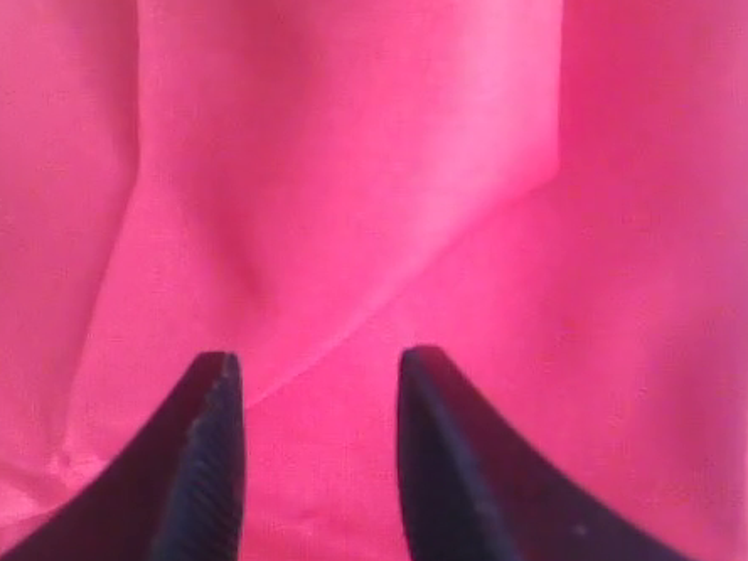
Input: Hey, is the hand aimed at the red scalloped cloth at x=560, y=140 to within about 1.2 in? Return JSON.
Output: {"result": false}
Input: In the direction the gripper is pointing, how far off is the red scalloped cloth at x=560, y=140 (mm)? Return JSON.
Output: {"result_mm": 94}
